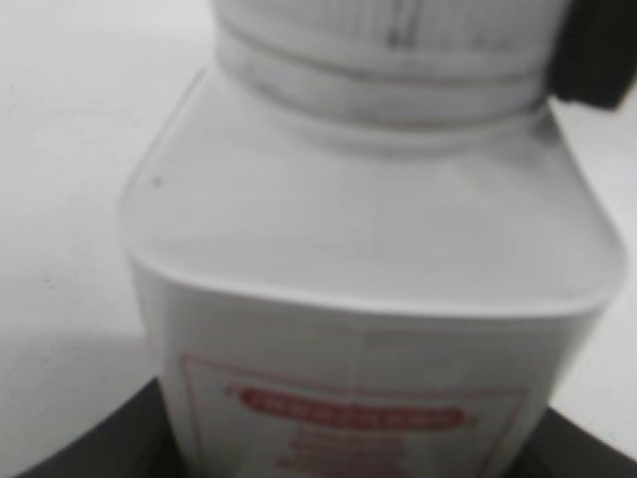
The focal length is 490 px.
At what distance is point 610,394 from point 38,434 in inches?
5.95

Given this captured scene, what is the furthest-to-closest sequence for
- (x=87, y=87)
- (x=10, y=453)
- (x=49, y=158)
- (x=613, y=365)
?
1. (x=87, y=87)
2. (x=49, y=158)
3. (x=613, y=365)
4. (x=10, y=453)

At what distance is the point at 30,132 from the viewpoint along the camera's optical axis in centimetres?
21.7

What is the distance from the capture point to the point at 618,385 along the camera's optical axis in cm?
14.1

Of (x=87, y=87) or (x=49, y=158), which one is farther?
(x=87, y=87)

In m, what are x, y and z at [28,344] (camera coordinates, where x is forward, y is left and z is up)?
(0.137, 0.081, -0.034)

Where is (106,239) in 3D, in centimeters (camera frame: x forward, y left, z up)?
(17.2, 7.4, -0.6)

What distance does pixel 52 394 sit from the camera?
12.7 cm

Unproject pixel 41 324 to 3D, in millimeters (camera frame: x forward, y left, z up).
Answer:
(142, 80, -29)

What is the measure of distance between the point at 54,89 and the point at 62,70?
22mm

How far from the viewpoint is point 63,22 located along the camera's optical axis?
0.312 metres

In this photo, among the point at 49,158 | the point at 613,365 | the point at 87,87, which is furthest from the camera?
the point at 87,87

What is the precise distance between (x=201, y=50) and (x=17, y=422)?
23.6 cm

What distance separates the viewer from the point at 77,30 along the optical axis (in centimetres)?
30.5

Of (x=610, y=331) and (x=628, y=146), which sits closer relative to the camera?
(x=610, y=331)

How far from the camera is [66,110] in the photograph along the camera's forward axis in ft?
0.772

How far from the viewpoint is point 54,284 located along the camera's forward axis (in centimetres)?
15.4

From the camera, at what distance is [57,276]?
15.7 centimetres

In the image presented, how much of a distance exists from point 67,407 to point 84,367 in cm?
1.1

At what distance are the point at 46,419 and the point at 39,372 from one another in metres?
0.014

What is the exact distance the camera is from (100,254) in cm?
16.6

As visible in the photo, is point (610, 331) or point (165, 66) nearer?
point (610, 331)

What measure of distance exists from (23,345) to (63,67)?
0.184m
